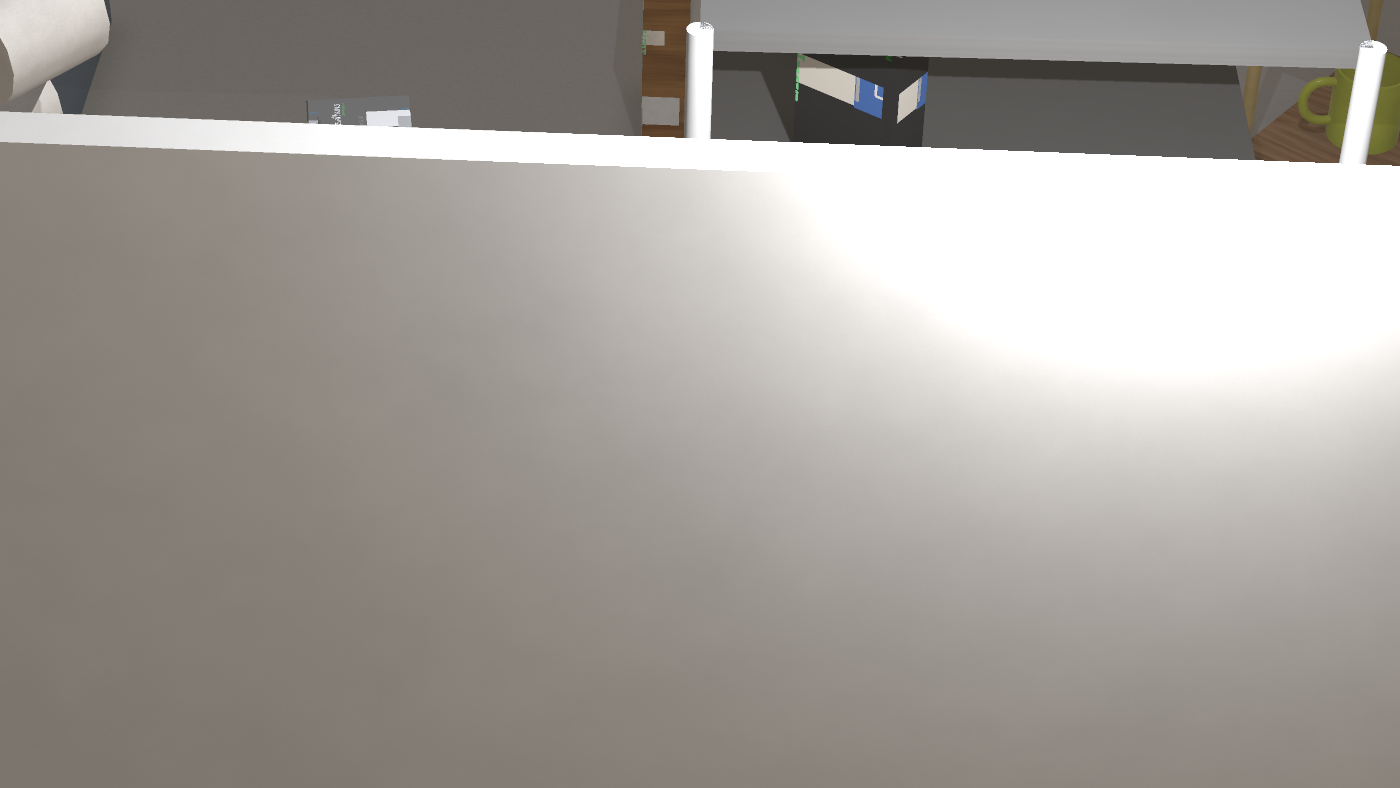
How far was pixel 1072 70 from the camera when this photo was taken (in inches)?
73.76

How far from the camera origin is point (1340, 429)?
1257 millimetres

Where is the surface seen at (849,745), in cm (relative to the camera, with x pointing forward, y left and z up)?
(137.3, -6.3, -14.9)

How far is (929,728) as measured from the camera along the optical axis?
1365mm

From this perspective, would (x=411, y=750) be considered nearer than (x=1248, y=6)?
Yes

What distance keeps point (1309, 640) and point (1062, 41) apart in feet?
1.067

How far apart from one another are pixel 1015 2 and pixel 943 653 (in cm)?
34.7

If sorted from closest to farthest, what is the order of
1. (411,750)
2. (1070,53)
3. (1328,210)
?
1. (1328,210)
2. (411,750)
3. (1070,53)

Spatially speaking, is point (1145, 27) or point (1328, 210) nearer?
point (1328, 210)

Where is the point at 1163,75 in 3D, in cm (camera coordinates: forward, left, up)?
(187.2, -26.7, 18.4)

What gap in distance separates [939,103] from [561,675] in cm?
59.8

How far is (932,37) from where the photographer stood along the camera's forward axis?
1498 millimetres

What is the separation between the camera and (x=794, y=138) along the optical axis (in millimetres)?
1800

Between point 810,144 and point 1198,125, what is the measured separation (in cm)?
67.3

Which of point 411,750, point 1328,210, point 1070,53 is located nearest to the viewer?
point 1328,210

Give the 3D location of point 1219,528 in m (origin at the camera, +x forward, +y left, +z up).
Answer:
(1.291, -0.207, -0.054)

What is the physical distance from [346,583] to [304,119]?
2141 mm

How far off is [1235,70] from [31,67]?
68.8 cm

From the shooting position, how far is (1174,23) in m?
1.511

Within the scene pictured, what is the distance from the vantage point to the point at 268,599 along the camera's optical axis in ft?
4.372

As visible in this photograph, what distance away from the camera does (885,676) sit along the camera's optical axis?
1.348m

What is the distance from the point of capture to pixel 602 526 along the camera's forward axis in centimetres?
130.2

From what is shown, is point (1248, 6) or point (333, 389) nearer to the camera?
point (333, 389)
